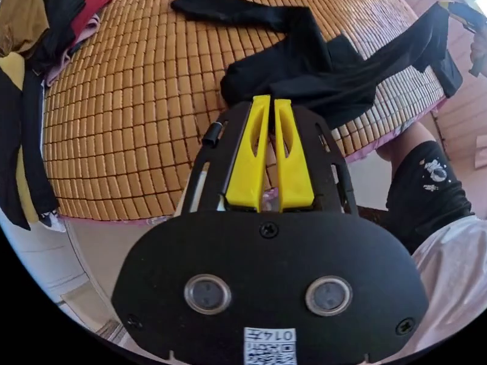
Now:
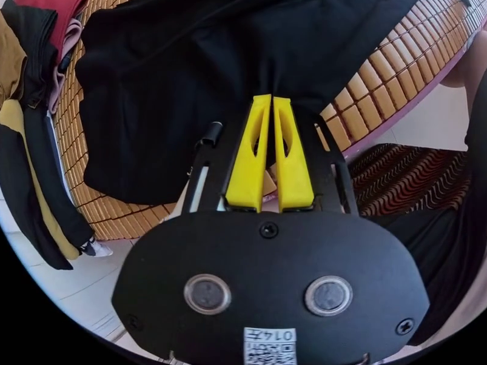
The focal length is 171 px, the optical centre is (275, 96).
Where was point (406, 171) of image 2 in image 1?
hidden
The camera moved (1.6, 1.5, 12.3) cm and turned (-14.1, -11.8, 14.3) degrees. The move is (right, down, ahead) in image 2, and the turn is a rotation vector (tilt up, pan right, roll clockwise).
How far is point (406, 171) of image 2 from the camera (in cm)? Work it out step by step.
Same point in image 1: hidden, so can't triangulate
Depth ≈ 37.8 cm
